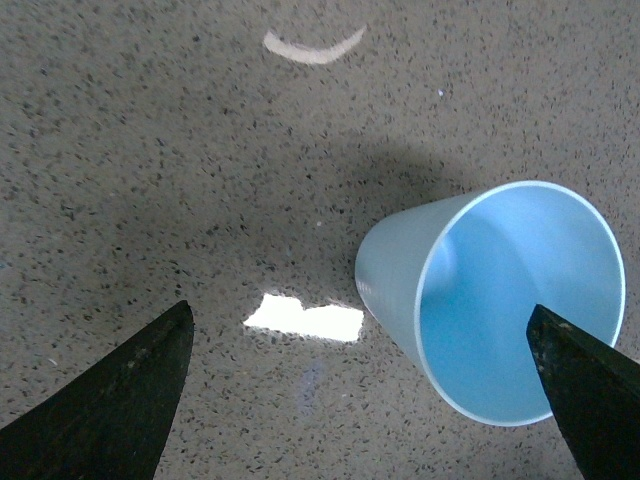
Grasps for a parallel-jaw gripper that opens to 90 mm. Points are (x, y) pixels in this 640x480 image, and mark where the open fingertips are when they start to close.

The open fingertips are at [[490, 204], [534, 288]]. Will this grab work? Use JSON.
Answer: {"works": false, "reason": "too_narrow"}

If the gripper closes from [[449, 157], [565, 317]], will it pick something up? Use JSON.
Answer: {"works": true}

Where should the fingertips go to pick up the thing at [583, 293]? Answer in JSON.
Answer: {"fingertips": [[434, 406], [495, 171]]}

